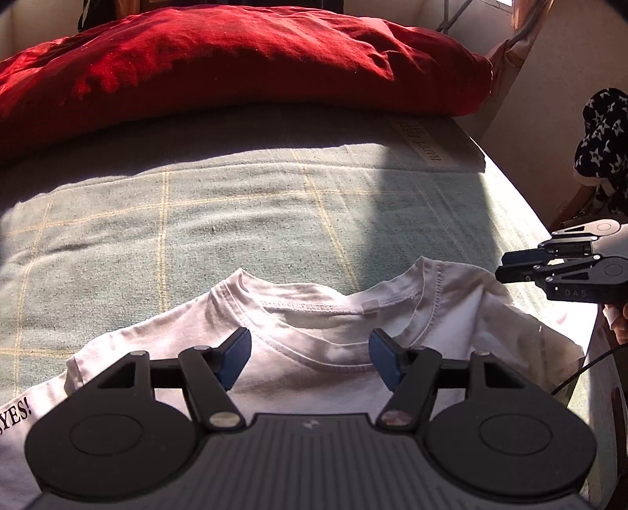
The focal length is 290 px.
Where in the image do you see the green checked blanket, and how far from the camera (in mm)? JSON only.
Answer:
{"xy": [196, 220], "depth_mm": 262}

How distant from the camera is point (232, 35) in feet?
1.048

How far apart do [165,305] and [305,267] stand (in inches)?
4.80

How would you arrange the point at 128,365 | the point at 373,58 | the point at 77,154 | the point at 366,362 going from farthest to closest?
1. the point at 373,58
2. the point at 77,154
3. the point at 366,362
4. the point at 128,365

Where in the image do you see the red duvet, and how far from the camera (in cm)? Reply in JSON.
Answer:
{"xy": [236, 59], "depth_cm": 32.1}

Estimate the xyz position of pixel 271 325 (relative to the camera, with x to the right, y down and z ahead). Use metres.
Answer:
(-0.030, 0.045, 0.214)

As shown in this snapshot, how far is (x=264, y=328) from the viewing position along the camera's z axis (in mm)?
211

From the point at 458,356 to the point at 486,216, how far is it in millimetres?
246

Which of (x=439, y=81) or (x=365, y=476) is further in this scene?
(x=439, y=81)

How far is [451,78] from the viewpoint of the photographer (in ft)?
1.550

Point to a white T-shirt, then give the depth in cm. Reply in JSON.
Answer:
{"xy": [314, 334], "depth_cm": 21.7}

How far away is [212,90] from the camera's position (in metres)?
0.338

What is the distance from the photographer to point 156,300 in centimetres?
21.0

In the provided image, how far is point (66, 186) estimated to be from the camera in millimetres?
258

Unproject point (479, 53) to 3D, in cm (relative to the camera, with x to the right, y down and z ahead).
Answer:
(107.5, -135.6, 127.1)

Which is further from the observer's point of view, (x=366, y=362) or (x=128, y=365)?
(x=366, y=362)

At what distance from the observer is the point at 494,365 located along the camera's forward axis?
0.256ft

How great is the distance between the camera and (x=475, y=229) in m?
0.347

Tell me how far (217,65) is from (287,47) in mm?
108

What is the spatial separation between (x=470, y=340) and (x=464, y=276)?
0.222ft
